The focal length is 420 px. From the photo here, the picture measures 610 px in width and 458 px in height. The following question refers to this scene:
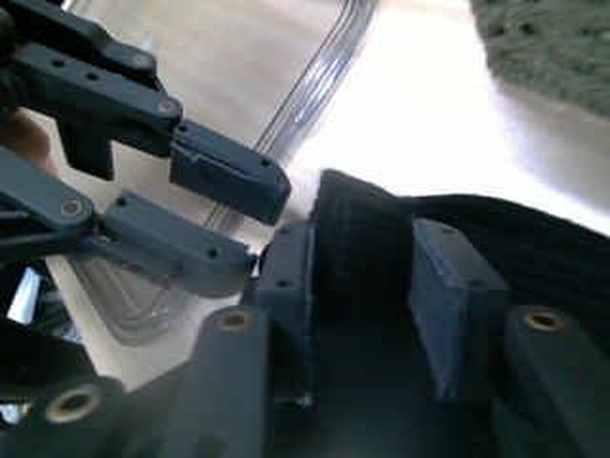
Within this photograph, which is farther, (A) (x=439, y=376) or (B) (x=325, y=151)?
(B) (x=325, y=151)

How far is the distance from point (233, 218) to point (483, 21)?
0.118m

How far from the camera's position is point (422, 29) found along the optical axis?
155mm

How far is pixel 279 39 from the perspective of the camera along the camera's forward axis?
0.199 metres

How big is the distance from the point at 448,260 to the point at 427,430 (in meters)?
0.043

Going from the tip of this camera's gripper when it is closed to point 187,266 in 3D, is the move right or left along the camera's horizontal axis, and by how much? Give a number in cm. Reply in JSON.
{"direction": "left", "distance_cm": 4.6}

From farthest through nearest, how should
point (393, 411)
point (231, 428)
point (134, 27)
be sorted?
point (134, 27) > point (393, 411) > point (231, 428)

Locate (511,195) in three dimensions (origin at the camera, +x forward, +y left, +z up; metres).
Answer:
(0.114, -0.059, 0.009)

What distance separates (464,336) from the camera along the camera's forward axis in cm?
7.1

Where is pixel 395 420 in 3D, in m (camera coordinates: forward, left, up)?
(0.098, -0.022, -0.046)

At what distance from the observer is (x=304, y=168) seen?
16.9cm

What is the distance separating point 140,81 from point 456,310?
129 mm

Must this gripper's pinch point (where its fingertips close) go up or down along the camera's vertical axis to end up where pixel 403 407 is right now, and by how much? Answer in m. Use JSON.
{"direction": "down", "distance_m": 0.037}

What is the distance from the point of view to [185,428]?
1.86 inches

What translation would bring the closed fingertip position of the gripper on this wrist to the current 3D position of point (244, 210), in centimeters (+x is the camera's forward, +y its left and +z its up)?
(3.1, 3.5, 1.2)

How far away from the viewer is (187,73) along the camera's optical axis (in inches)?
9.29

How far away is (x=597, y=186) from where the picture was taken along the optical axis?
0.108 metres

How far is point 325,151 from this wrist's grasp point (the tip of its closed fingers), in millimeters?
66

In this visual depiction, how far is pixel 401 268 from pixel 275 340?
0.137 feet

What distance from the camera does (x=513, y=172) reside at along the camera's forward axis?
122 mm

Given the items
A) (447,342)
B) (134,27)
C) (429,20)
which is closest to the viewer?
(447,342)

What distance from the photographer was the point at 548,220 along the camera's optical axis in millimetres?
99

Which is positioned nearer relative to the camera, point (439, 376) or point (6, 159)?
point (439, 376)

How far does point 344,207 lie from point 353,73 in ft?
0.299

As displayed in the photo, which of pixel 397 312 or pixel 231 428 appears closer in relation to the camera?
pixel 231 428

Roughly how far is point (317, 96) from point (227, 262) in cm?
9.5

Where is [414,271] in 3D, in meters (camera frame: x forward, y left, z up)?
(0.096, -0.026, -0.010)
